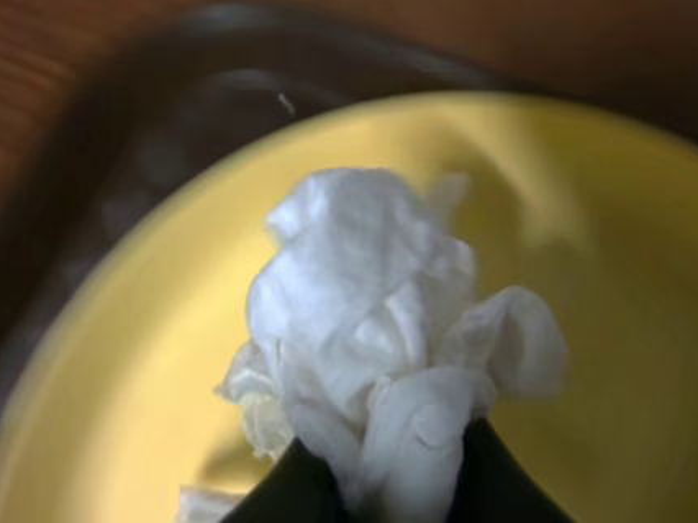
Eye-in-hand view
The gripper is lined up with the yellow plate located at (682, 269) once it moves 7.1 cm to the right and 0.9 cm up.
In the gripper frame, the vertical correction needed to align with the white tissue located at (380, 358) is 2.1 cm up.
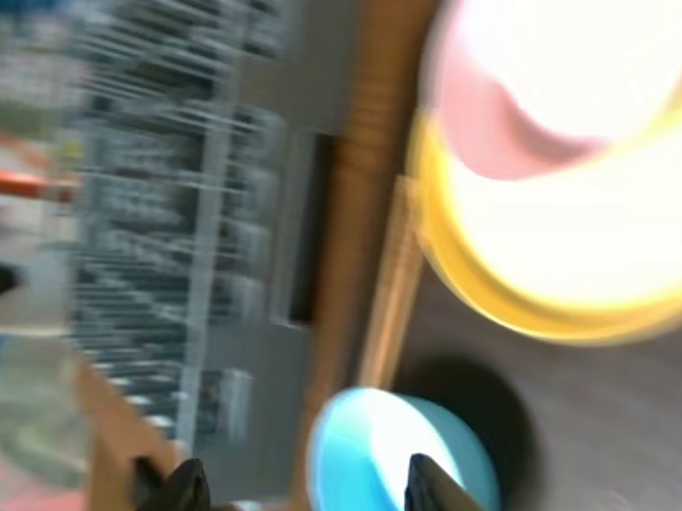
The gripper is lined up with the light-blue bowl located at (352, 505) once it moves 3.6 cm to the right and 20.1 cm down.
